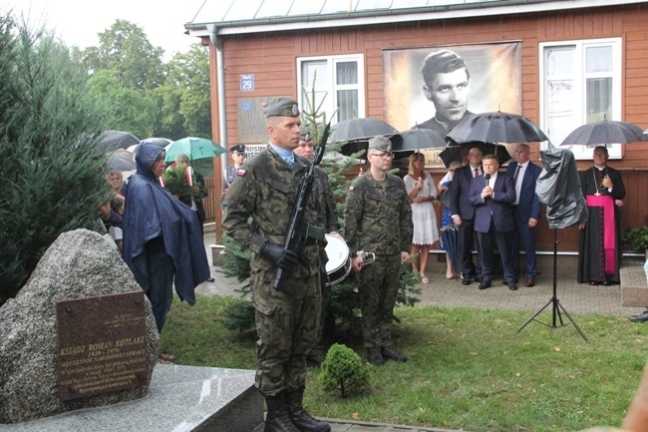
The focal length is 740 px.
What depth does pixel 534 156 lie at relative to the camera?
42.3ft

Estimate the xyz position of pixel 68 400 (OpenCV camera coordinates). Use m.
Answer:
(-1.69, 1.22, 4.86)

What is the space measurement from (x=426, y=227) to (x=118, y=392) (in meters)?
7.91

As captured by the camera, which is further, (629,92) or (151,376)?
(629,92)

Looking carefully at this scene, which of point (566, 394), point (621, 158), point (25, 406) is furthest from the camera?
point (621, 158)

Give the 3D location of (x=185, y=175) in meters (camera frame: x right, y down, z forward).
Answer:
(-2.23, -0.66, 11.91)

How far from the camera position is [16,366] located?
15.5 ft

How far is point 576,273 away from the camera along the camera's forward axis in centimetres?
1252

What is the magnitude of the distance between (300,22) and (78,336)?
397 inches

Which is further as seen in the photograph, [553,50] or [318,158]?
[553,50]

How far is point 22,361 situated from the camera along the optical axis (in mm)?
4738

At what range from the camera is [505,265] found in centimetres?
1157

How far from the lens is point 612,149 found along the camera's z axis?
40.5 ft

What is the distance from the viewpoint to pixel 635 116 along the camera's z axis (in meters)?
12.4

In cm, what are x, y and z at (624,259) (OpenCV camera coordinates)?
(494, 72, 1209)

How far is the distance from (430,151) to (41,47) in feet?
27.7

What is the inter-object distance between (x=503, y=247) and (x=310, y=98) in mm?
5002

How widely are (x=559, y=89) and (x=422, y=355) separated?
7.18m

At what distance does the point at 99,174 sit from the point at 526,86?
888 centimetres

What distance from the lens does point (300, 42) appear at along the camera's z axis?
1417cm

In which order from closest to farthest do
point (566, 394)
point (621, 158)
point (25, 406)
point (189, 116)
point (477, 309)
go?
1. point (25, 406)
2. point (566, 394)
3. point (477, 309)
4. point (621, 158)
5. point (189, 116)

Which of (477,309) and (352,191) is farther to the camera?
(477,309)

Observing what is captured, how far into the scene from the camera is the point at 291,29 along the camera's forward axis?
14.0 metres
